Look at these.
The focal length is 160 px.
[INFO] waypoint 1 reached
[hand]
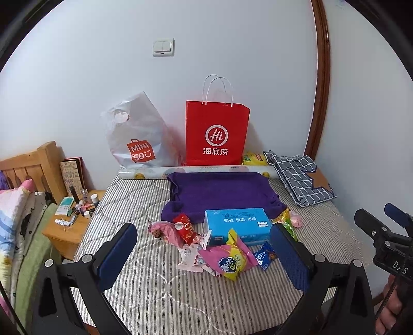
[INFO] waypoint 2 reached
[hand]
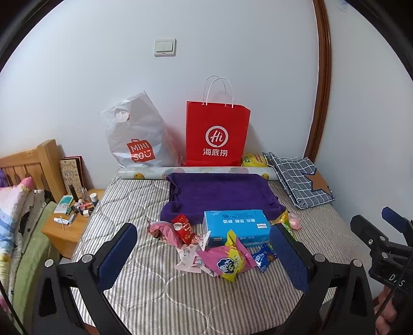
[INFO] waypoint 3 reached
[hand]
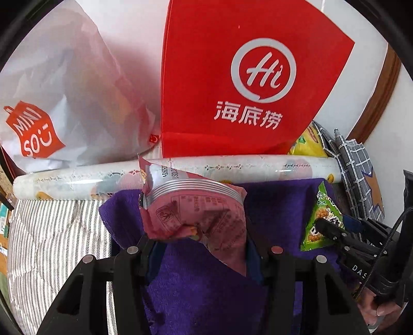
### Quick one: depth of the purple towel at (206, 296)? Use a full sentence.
From the viewpoint of this photo, the purple towel at (206, 296) is 13.1 cm away.

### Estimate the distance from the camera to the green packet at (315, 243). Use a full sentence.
The camera is separated from the green packet at (315, 243) by 15.7 cm.

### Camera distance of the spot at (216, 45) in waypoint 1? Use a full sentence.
Measured from the camera, the spot at (216, 45) in waypoint 1 is 48.3 cm away.

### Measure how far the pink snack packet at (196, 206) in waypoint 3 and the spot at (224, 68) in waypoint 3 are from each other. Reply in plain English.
Straight-line distance, the pink snack packet at (196, 206) in waypoint 3 to the spot at (224, 68) in waypoint 3: 14.4 cm.

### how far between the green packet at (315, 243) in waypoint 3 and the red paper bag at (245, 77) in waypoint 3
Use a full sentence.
The straight-line distance between the green packet at (315, 243) in waypoint 3 and the red paper bag at (245, 77) in waypoint 3 is 22.1 cm.

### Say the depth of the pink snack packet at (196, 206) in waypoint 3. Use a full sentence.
The estimated depth of the pink snack packet at (196, 206) in waypoint 3 from the camera is 7.5 cm.

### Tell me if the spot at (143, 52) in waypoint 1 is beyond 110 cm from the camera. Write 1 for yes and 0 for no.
0

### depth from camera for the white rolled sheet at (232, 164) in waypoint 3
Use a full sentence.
From the look of it, the white rolled sheet at (232, 164) in waypoint 3 is 18.9 cm from the camera.

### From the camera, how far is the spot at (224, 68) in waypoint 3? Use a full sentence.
The estimated depth of the spot at (224, 68) in waypoint 3 from the camera is 13.6 cm.

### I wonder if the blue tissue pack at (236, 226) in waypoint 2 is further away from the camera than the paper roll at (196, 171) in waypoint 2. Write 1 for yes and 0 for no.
0

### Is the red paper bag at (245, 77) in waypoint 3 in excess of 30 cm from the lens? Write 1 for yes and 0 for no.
0

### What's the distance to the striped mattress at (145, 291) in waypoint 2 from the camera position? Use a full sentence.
The range from the camera to the striped mattress at (145, 291) in waypoint 2 is 23.8 cm.

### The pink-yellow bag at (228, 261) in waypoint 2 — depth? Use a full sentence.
From the lens, the pink-yellow bag at (228, 261) in waypoint 2 is about 25.7 cm away.

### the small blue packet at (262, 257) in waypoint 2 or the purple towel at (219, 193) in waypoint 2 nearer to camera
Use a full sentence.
Looking at the small blue packet at (262, 257) in waypoint 2 and the purple towel at (219, 193) in waypoint 2, the camera sits closer to the small blue packet.

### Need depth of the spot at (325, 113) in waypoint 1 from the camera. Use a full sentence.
From the look of it, the spot at (325, 113) in waypoint 1 is 60.5 cm from the camera.

